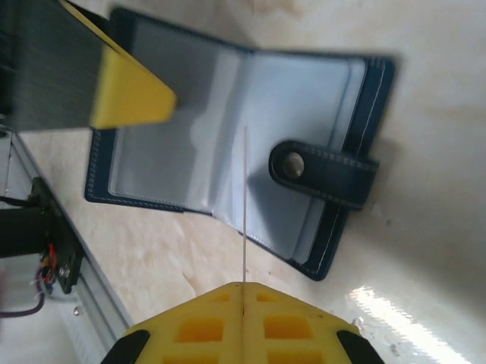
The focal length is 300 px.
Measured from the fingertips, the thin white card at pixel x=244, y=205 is 0.081 meters away.
